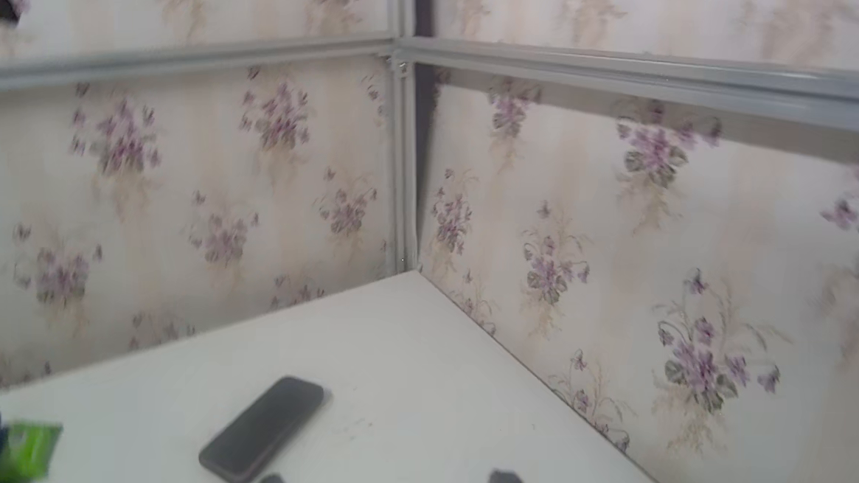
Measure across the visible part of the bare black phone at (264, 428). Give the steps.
Real size: about 15.0 cm
Edge pixels: (216, 474), (313, 383)
Size in the image = sqrt((313 - 216)^2 + (474 - 383)^2) = 133 px
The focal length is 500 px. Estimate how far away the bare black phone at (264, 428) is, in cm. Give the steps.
Depth = focal length * real size / size in the image = 500 * 15.0 / 133 = 56.4 cm
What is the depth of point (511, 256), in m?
0.734
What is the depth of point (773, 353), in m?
0.450
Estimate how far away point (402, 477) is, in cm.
52.4
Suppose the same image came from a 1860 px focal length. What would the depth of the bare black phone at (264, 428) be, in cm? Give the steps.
Depth = focal length * real size / size in the image = 1860 * 15.0 / 133 = 209.8 cm
